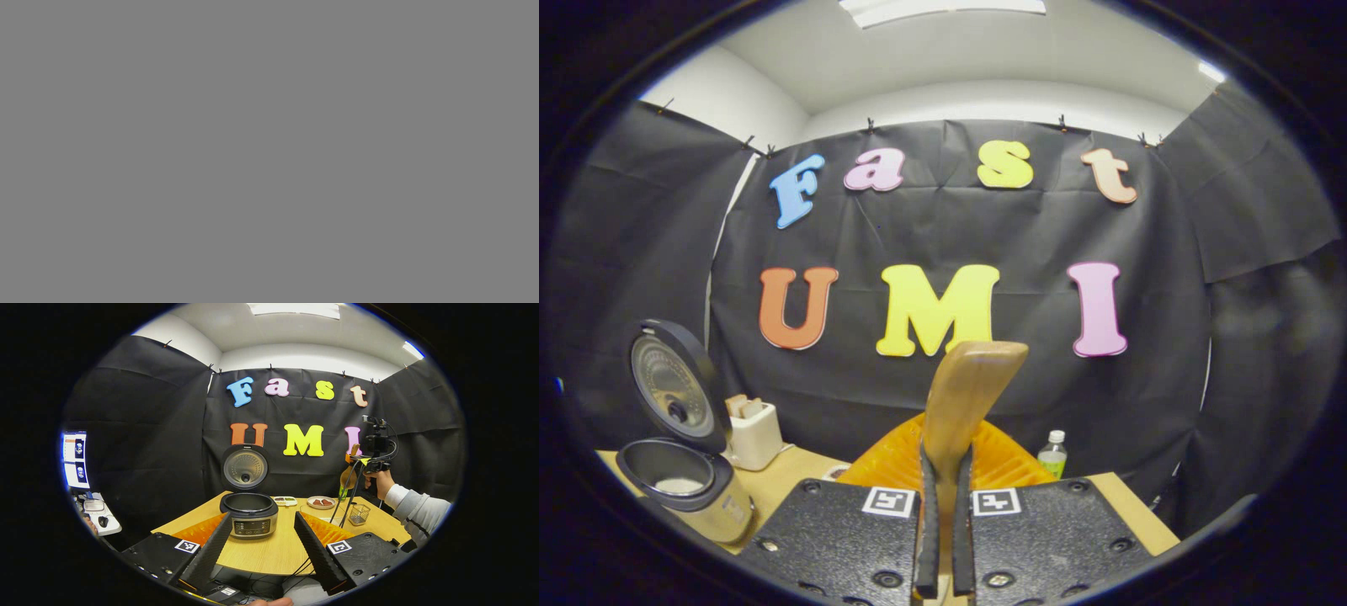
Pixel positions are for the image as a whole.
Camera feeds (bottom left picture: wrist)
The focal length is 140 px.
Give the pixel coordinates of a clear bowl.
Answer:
[313,510]

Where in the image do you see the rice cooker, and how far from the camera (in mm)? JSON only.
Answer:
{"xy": [249, 515], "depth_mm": 407}

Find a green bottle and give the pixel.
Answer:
[342, 494]

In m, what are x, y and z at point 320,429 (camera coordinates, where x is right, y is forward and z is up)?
(0.464, 1.099, 0.266)

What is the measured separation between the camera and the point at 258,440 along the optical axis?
43.78 inches

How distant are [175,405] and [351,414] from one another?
5.079ft

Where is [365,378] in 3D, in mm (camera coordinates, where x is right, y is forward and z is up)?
(1221, 1045, 1103)

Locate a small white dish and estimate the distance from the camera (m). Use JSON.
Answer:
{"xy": [285, 501], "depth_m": 0.874}

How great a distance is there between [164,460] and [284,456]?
951mm

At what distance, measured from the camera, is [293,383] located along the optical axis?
1.115 meters

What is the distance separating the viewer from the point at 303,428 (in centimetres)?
110.5

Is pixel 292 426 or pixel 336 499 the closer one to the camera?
pixel 336 499

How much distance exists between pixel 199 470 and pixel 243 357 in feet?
5.244

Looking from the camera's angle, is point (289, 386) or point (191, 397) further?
point (289, 386)

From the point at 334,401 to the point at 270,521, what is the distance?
1.265 m

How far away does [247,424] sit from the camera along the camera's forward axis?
44.11 inches

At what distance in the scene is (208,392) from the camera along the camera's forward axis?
110.3cm

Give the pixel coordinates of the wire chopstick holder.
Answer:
[359,514]

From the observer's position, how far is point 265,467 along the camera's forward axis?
593 millimetres

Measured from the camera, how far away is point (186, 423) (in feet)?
3.010

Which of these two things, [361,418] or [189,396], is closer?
[189,396]

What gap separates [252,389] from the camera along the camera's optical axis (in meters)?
1.123

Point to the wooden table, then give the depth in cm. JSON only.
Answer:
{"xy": [282, 556], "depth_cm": 32.9}
